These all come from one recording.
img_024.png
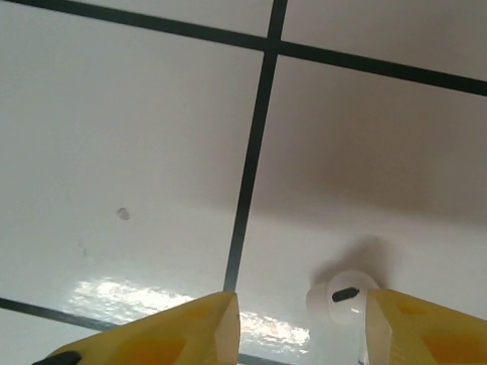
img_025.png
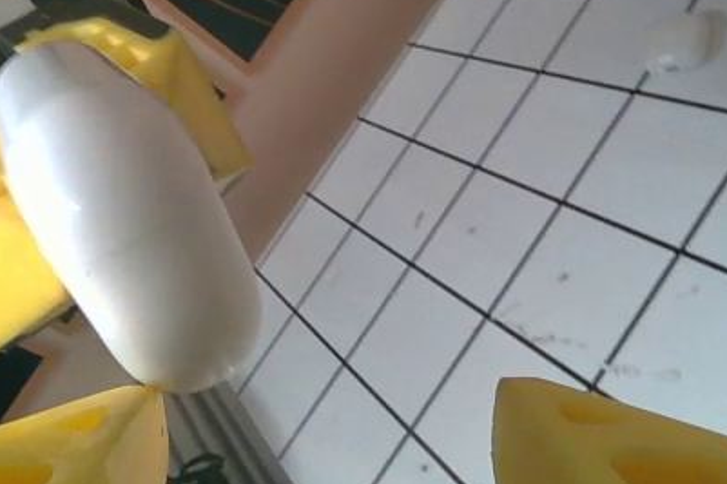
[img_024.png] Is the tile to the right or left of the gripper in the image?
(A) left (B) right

(A) left

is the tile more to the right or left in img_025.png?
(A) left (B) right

(B) right

